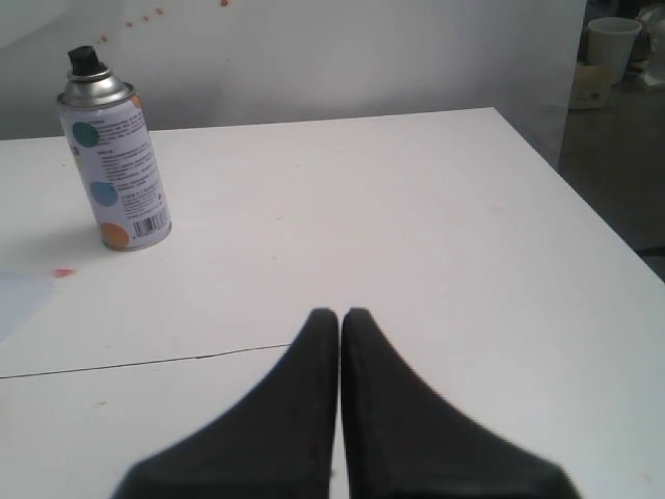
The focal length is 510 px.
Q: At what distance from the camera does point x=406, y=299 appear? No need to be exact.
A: Point x=406, y=299 sits about 395 mm away.
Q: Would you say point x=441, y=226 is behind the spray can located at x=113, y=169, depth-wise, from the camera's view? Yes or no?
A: yes
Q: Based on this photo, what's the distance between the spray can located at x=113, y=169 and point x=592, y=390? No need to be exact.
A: Approximately 379 mm.
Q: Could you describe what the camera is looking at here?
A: A white tabletop fills most of the view, with a spray can standing near its left side and a pale panel rising behind it. The dark fingers of a gripper reach in from the bottom edge. At the upper right, beyond the table, there is a darker area with a white cup-like container.
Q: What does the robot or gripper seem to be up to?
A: Unclear; possibly about to pick something up
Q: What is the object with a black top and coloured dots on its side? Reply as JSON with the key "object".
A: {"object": "spray can"}
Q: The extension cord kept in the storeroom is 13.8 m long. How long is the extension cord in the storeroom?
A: 13.8 m
